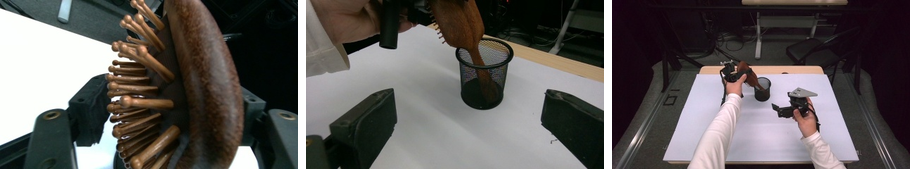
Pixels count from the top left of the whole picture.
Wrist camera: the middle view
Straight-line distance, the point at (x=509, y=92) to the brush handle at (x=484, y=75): 11 centimeters.
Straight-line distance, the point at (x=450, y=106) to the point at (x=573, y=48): 170 centimeters.
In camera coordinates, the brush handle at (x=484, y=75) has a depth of 22 centimeters.
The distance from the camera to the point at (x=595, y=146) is 6 centimeters.
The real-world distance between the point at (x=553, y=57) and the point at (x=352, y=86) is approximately 51 centimeters.
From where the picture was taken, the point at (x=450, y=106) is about 29 centimeters away.
